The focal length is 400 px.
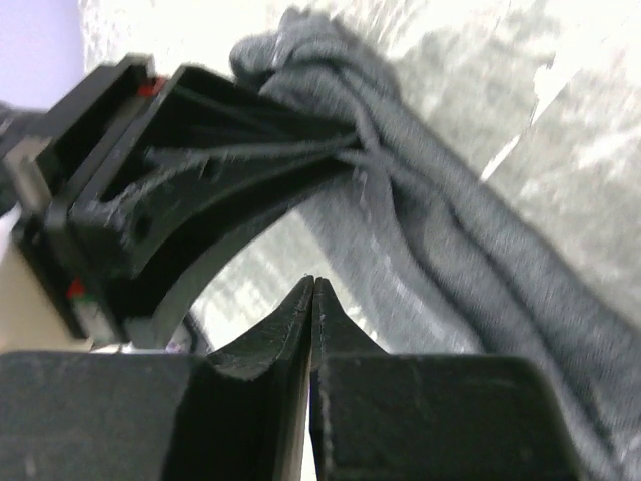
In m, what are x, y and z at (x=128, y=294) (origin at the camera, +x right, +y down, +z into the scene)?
(-0.065, 0.018, 0.127)

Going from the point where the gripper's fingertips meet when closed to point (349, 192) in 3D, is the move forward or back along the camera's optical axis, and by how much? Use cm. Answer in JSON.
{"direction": "forward", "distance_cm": 4.2}

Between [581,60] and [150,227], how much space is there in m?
0.14

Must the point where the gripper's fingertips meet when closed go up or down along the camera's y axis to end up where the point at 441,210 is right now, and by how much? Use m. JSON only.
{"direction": "up", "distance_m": 0.030}

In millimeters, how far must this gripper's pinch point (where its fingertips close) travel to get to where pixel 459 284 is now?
58

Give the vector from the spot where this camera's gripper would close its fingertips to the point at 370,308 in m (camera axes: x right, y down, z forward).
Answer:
(0.026, 0.016, 0.043)

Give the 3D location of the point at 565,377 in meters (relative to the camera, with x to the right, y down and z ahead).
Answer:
(0.089, 0.052, 0.145)

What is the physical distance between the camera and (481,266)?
155 millimetres

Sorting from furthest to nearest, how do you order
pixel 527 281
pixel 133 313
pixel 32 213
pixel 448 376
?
pixel 527 281 > pixel 133 313 > pixel 32 213 > pixel 448 376

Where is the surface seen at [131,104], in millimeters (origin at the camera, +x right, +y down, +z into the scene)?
(-71, -48, 141)

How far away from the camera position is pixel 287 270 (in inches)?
11.26

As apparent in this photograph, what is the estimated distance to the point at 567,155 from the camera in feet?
0.43

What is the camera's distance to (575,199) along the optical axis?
135 mm

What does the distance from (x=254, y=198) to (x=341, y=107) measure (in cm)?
5.9

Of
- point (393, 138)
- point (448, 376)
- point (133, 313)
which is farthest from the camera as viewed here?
point (393, 138)

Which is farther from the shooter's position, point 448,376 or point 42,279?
point 42,279

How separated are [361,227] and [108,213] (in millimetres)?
114

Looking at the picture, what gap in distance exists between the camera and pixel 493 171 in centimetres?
15.3

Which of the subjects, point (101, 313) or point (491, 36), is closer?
point (101, 313)

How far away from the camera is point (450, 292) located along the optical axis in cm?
16.1

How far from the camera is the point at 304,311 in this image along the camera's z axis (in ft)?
0.35

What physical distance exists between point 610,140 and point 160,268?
0.502 ft

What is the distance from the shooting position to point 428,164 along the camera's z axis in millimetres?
169

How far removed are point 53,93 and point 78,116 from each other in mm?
562

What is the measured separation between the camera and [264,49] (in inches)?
6.89

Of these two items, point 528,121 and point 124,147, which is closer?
point 124,147

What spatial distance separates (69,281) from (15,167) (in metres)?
0.04
